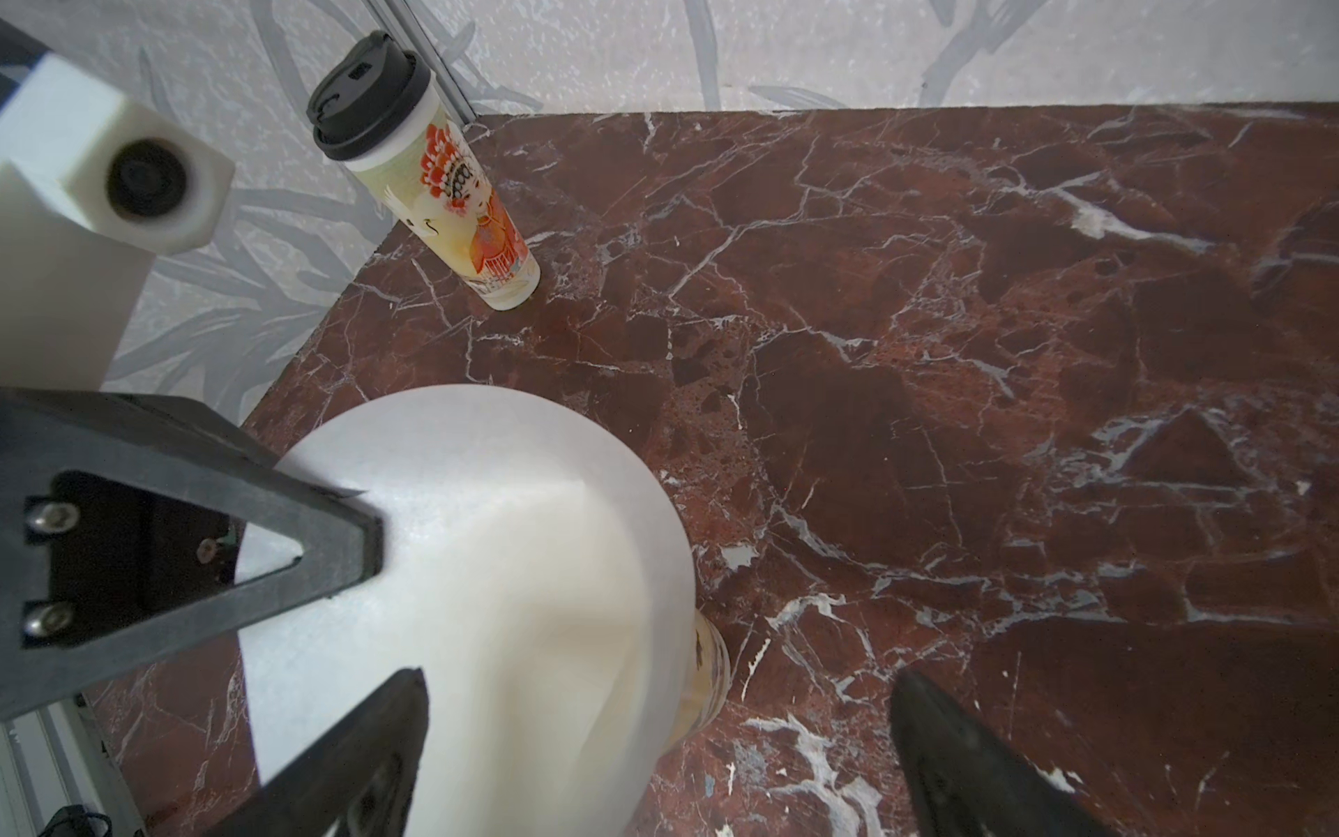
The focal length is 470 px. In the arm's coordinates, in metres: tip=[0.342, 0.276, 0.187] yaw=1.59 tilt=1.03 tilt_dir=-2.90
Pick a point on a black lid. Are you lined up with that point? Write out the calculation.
Black lid: pixel (360, 102)
Spot straight below the gripper: (679, 693)
Offset right in the image ≈ -0.194 m
Offset up in the image ≈ 0.301 m
Image right, in the arm's axes = (cos(yaw), sin(yaw)) = (cos(1.59), sin(1.59)) = (-0.019, 1.000)
Image up, in the arm's axes = (-sin(yaw), cos(yaw)) = (-1.000, -0.019)
Move = offset right * image right + offset up * image up = -0.194 * (-0.019, 1.000) + 0.301 * (-1.000, -0.019) = (-0.297, -0.200) m
Goal = tip + move = (0.342, 0.276) + (-0.297, -0.200) = (0.045, 0.076) m
Distance to move = sqrt((-0.297)^2 + (-0.200)^2) = 0.358 m
Lined up (within 0.02 m)? 0.358 >= 0.02, so no
